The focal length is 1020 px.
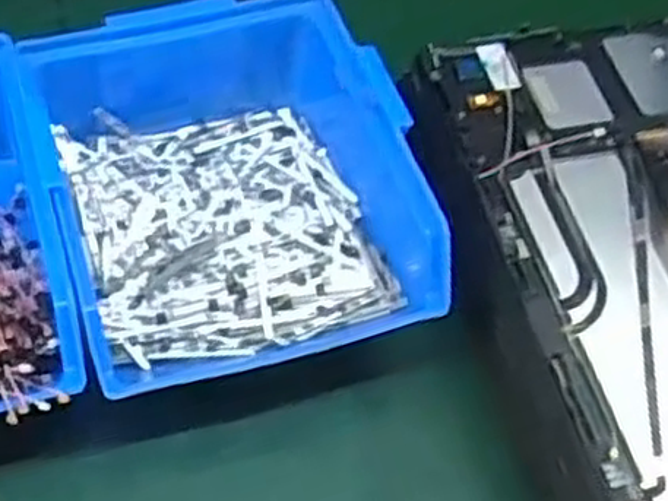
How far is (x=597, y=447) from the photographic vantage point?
0.325 metres

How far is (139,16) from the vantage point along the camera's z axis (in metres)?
0.372

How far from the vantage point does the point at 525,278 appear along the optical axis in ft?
1.163

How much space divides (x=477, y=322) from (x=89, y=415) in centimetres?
14.3

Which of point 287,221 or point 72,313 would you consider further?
point 287,221

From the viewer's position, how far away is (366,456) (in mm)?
360

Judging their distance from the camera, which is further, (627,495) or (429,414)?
(429,414)

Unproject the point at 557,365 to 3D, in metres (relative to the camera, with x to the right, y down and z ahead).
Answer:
(0.071, 0.037, 0.340)

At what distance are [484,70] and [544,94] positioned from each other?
0.95 inches

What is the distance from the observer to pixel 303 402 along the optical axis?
0.369m

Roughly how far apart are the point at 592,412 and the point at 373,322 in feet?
0.248

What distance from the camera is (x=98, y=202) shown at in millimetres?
380

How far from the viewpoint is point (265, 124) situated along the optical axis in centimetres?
42.6

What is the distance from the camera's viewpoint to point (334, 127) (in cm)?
42.1

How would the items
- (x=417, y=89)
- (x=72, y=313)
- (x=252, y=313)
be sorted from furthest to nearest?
(x=417, y=89) → (x=252, y=313) → (x=72, y=313)

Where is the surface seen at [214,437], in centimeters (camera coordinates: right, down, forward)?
(-4.2, 6.6, 35.6)

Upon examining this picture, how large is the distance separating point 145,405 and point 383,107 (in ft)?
0.437

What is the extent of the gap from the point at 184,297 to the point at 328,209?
64mm

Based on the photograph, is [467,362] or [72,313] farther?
[467,362]

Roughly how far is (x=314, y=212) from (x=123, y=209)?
72mm

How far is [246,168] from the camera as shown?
0.403 meters

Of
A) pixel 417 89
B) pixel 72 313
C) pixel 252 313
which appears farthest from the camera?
pixel 417 89

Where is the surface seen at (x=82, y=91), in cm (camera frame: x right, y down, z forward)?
(-10.0, -6.4, 40.0)
